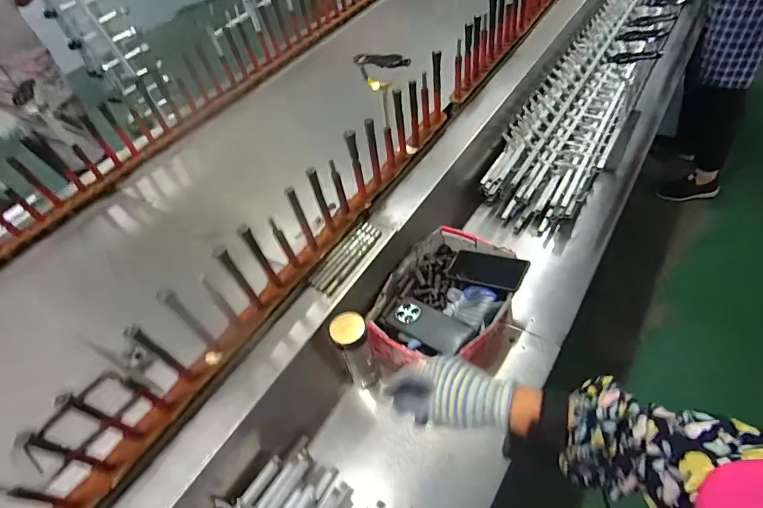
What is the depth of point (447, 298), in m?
0.755
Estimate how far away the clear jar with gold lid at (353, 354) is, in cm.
73.5
